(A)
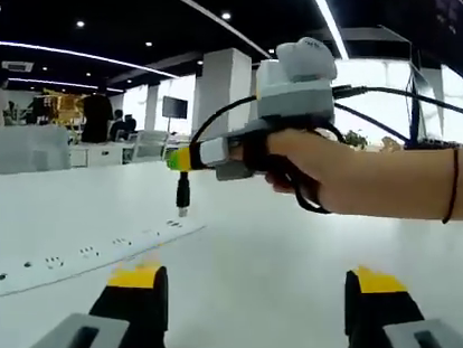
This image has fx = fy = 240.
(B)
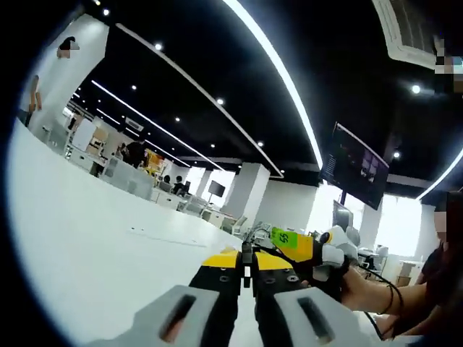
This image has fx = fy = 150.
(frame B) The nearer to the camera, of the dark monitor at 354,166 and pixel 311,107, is the dark monitor at 354,166.
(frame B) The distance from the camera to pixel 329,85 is 168 centimeters.
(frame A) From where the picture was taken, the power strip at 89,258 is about 19 centimeters away.
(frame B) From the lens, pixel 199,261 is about 34 centimeters away.
